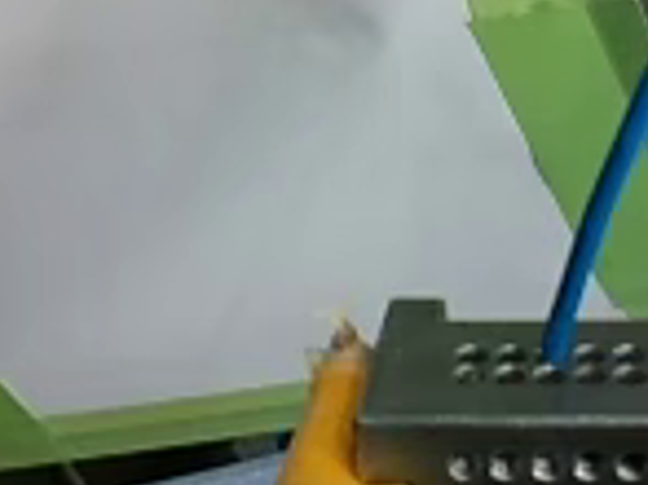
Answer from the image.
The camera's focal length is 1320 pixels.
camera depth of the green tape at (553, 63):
334mm
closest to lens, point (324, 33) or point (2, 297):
Point (324, 33)
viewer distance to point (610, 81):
333mm
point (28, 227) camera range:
458mm
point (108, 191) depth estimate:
430mm
